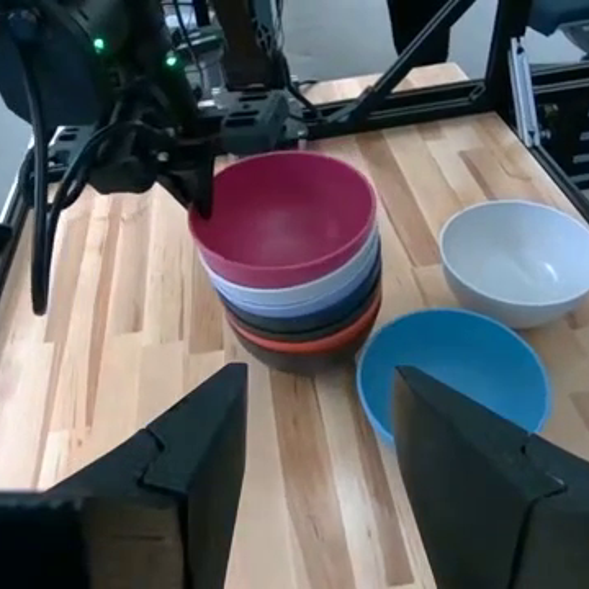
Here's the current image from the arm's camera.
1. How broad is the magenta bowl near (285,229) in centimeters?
15.2
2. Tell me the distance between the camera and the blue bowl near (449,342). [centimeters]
49.0
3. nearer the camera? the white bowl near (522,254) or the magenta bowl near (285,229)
magenta bowl
